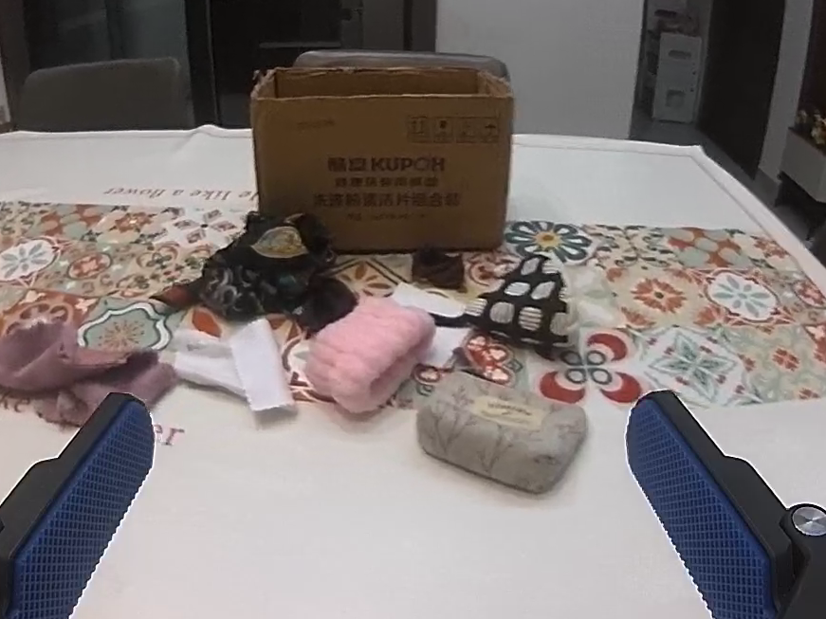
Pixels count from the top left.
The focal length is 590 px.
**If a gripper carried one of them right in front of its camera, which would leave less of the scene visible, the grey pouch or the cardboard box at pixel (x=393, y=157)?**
The cardboard box.

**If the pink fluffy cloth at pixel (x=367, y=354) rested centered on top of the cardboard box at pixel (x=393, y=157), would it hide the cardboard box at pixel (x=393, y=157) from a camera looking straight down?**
No.

